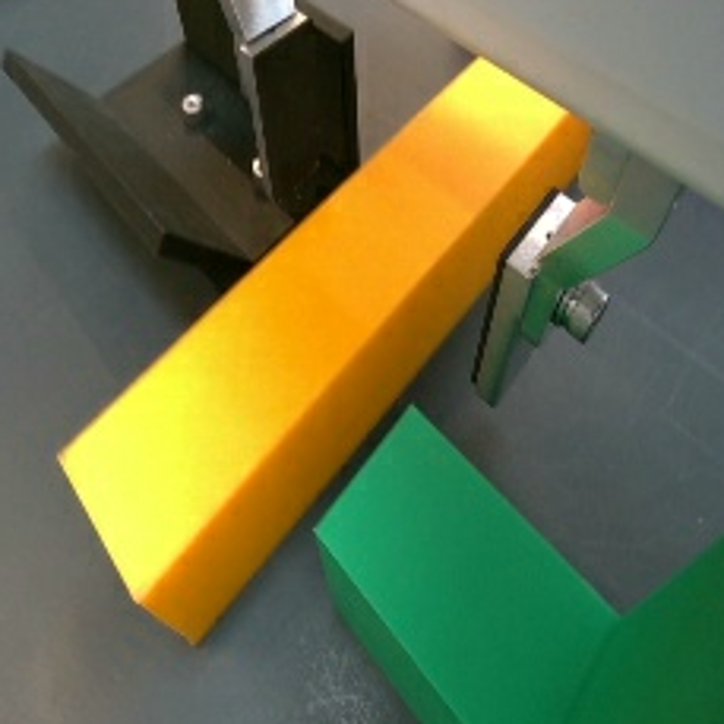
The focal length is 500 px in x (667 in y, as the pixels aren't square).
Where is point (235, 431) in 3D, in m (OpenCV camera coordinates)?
(-0.030, 0.013, 0.119)

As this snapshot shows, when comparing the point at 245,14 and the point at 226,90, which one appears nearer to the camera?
the point at 245,14

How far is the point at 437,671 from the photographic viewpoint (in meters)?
0.087

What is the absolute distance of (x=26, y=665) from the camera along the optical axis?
0.133 m

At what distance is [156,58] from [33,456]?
176 millimetres

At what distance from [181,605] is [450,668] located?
0.066 m

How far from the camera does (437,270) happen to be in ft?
0.466

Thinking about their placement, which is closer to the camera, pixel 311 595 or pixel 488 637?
pixel 488 637

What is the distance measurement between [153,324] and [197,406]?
0.073 m

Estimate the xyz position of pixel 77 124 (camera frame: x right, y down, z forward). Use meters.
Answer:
(-0.104, -0.065, 0.178)

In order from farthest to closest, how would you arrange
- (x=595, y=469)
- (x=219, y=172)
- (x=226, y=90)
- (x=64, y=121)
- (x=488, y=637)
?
(x=226, y=90), (x=219, y=172), (x=64, y=121), (x=595, y=469), (x=488, y=637)

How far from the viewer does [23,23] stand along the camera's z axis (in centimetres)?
28.3

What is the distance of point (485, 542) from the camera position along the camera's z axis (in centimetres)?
9.6

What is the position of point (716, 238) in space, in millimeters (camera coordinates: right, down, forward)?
(134, -35, 186)

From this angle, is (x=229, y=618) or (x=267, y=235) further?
(x=267, y=235)

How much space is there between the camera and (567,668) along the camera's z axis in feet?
0.281

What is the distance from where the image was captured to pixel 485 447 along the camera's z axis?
15.4 centimetres

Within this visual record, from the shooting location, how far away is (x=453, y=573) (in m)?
0.094

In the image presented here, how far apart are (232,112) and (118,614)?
16.4 cm

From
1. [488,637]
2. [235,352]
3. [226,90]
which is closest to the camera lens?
[488,637]

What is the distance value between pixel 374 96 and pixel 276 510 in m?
0.164

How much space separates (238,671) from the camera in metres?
0.130

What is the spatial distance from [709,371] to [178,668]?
0.581 ft
